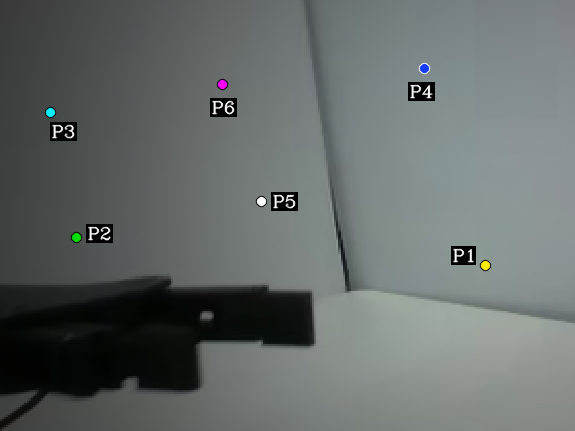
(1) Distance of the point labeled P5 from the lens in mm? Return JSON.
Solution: {"answer_mm": 988}
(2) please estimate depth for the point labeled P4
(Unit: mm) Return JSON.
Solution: {"answer_mm": 882}
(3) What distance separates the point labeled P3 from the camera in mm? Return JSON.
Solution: {"answer_mm": 883}
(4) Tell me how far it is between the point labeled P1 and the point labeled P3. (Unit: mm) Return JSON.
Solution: {"answer_mm": 355}
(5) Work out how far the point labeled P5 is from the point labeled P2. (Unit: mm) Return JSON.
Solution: {"answer_mm": 172}
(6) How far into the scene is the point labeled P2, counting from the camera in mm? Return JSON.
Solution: {"answer_mm": 901}
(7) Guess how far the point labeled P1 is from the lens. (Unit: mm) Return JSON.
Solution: {"answer_mm": 878}
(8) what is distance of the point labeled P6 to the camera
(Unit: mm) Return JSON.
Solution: {"answer_mm": 960}
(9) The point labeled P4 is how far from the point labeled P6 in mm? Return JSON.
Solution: {"answer_mm": 178}
